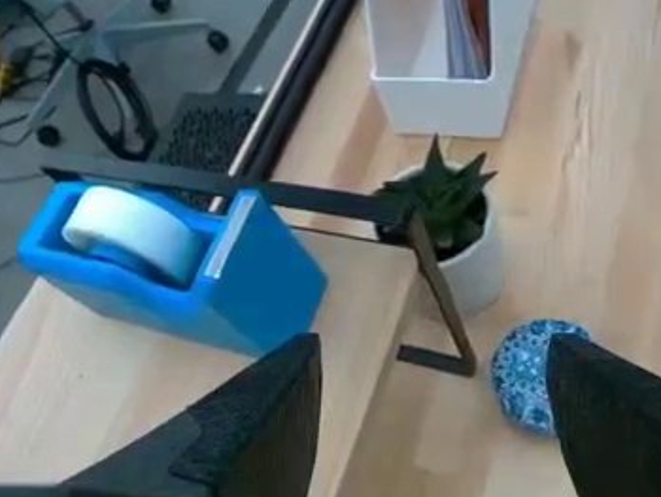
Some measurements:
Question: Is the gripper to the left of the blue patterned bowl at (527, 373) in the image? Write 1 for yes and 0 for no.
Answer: 1

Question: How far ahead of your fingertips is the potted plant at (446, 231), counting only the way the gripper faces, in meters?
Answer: Approximately 0.227 meters

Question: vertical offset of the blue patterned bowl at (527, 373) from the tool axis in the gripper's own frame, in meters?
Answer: Down: 0.116 meters

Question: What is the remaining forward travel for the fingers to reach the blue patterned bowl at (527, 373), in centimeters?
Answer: Approximately 19.1 centimeters

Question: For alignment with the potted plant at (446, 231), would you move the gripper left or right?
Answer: Right

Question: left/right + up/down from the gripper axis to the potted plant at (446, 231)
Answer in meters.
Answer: Right: 0.023 meters, down: 0.048 meters

